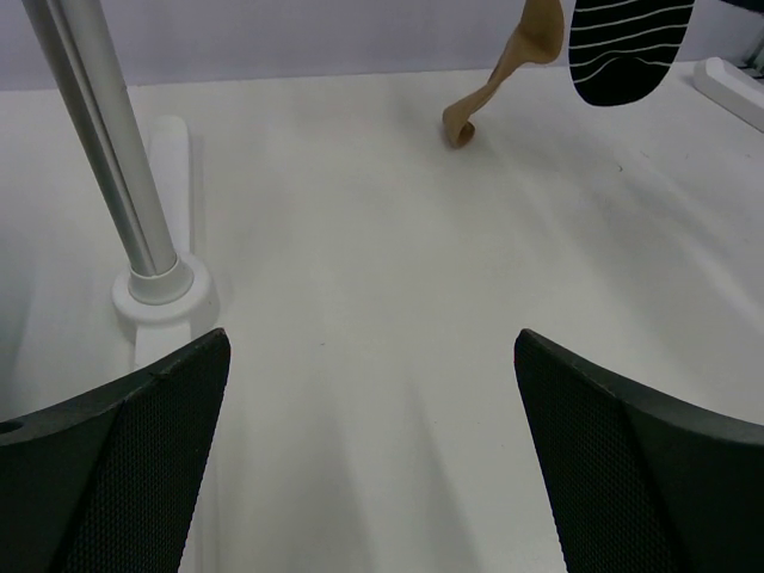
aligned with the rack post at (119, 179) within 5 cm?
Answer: no
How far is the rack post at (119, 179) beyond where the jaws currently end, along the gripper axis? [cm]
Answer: 8.9 cm forward.
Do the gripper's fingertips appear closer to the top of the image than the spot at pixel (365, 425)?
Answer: Yes.
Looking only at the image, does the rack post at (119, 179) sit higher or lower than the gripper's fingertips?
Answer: Higher.
